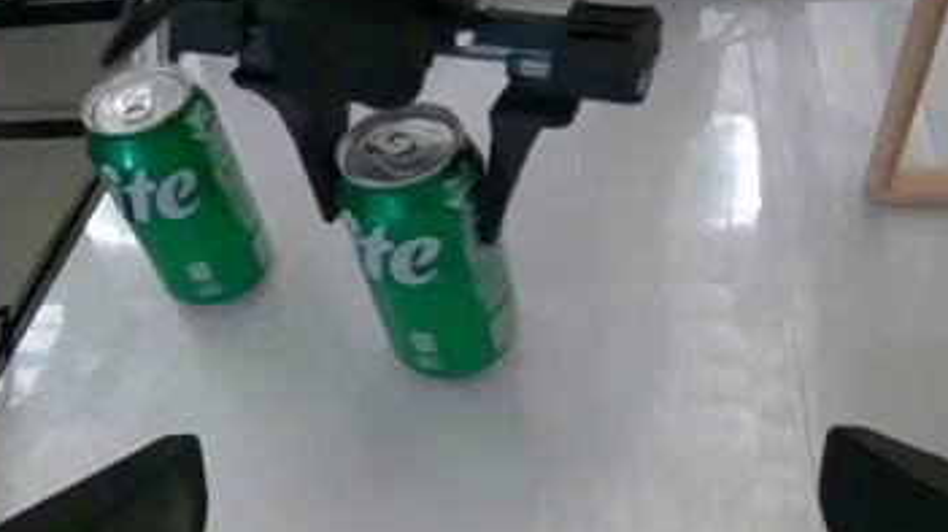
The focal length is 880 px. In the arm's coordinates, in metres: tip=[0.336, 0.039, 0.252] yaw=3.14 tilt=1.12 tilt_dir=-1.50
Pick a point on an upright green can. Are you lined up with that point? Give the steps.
Upright green can: at (430, 236)
Going straight down, the gripper lands: below the picture
Offset right in the picture ≈ -0.030 m
Offset up in the picture ≈ 0.217 m
Picture right, in the arm's axes = (cos(yaw), sin(yaw)) = (cos(3.14), sin(3.14)) = (-1.000, 0.002)
Picture up, in the arm's axes = (-sin(yaw), cos(yaw)) = (-0.002, -1.000)
Move = offset right × picture right + offset up × picture up = -0.030 × (-1.000, 0.002) + 0.217 × (-0.002, -1.000) = (0.030, -0.217) m
Target = tip + move = (0.336, 0.039) + (0.030, -0.217) = (0.366, -0.178) m
Length of the move = √(0.030² + (-0.217)²) = 0.219 m
Lined up (within 0.02 m)? 0.219 ≥ 0.02, so no
